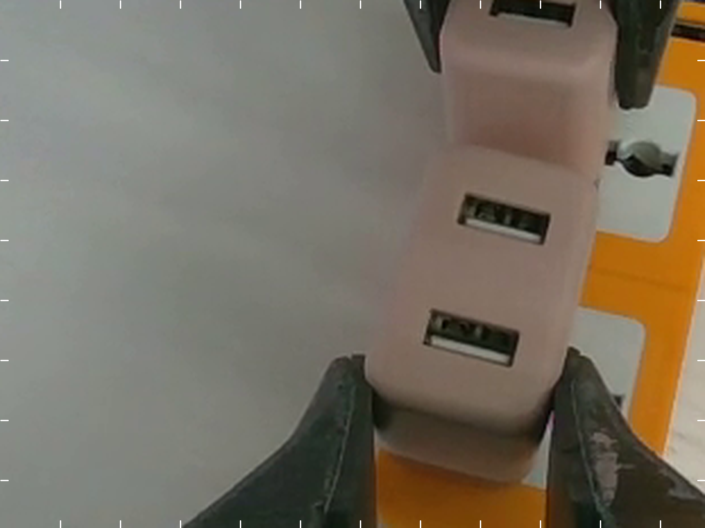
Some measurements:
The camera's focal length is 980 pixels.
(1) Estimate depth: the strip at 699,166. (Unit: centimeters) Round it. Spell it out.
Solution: Eighteen centimetres.
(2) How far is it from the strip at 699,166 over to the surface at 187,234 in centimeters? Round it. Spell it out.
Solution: Twelve centimetres.
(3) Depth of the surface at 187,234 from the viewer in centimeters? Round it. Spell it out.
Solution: Twenty-three centimetres.
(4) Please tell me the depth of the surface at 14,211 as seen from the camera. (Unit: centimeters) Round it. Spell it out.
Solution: Twenty-four centimetres.
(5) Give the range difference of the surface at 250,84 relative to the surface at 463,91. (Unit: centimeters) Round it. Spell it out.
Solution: Ten centimetres.
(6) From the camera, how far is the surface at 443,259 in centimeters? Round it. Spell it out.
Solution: Thirteen centimetres.
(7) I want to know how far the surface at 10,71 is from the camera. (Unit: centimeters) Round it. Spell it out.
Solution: Twenty-six centimetres.
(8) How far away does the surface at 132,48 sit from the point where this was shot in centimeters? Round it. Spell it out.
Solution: Twenty-five centimetres.
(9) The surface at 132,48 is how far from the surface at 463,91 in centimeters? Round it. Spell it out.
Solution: Thirteen centimetres.
